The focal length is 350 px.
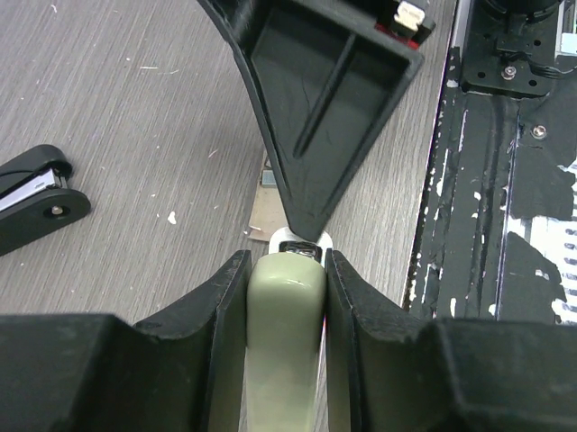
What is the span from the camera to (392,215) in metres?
0.28

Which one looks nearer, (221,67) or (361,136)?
(361,136)

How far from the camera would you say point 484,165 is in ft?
0.92

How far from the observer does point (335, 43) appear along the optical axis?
12.6 centimetres

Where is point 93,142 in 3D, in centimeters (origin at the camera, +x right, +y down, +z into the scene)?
(-17.6, -6.8, 31.6)

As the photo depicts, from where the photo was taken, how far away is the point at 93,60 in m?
0.34

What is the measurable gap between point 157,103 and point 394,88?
0.26 meters

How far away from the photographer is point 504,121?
0.939 feet

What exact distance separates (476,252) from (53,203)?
1.054 feet

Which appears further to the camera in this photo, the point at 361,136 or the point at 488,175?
the point at 488,175

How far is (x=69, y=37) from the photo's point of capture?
0.35 meters

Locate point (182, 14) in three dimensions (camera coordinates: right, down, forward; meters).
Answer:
(-0.105, -0.201, 0.347)

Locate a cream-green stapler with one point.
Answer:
[284, 333]

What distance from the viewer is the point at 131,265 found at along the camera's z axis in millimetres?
282

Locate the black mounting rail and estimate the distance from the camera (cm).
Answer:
(505, 180), 27.3 cm

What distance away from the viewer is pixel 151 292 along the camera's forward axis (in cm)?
27.5

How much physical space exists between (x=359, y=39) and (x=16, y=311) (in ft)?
1.05

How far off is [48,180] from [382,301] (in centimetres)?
29.2

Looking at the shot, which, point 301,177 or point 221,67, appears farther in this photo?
point 221,67
